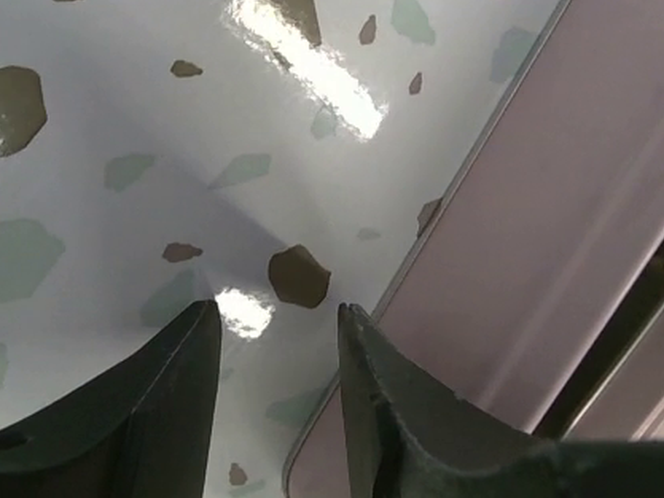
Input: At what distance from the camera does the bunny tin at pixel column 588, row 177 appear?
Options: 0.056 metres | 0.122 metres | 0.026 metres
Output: 0.122 metres
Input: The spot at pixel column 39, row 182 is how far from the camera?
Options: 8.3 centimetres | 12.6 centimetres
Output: 12.6 centimetres
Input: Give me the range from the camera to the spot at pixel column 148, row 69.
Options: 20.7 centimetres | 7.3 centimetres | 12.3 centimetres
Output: 12.3 centimetres
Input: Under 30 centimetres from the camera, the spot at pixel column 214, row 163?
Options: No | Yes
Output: Yes
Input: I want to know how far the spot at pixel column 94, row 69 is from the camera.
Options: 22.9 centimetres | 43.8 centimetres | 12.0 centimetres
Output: 12.0 centimetres
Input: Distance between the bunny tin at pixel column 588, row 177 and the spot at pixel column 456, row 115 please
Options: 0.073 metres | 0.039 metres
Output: 0.039 metres
